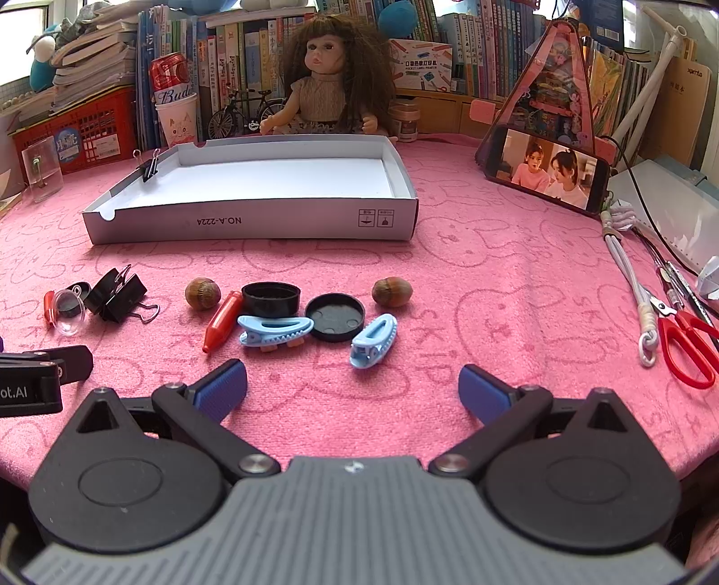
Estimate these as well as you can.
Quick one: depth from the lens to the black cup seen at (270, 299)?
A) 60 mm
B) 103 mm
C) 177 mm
C)
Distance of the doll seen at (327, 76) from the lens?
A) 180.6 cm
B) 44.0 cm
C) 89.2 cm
B)
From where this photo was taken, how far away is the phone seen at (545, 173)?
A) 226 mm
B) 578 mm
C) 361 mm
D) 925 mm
C)
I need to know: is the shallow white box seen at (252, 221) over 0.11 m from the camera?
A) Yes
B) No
A)
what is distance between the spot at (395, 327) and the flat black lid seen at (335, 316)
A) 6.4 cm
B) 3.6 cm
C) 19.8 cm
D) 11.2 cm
B)
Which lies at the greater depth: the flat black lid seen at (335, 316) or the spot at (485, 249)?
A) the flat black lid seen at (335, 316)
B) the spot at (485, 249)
B)
